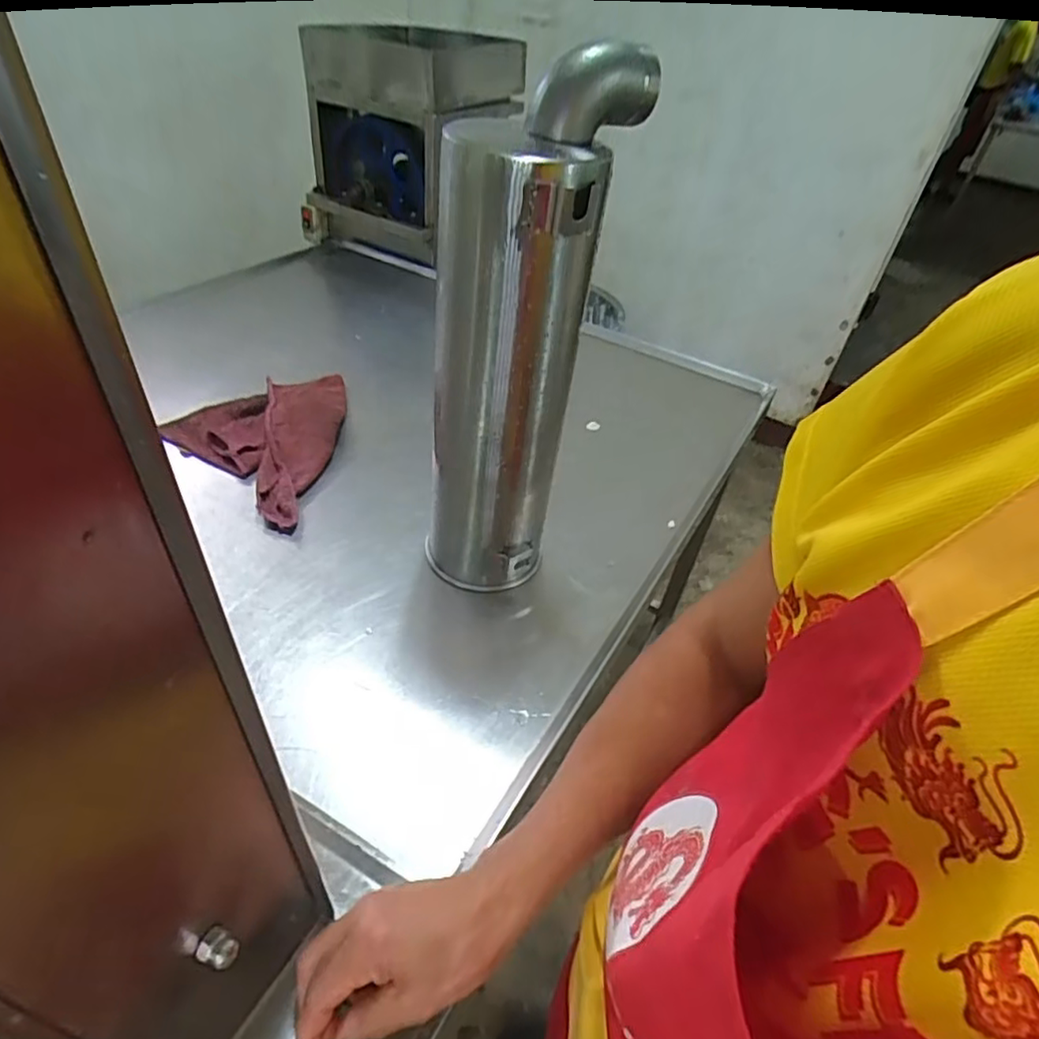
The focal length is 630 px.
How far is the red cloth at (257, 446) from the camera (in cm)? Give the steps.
Endpoints: (158, 427), (342, 427)
Actual size ≈ 26.8 cm
Apparent size = 342 − 158 = 184 px
Distance = focal length × actual size ÷ apparent size = 630 × 26.8 ÷ 184 = 91.8 cm
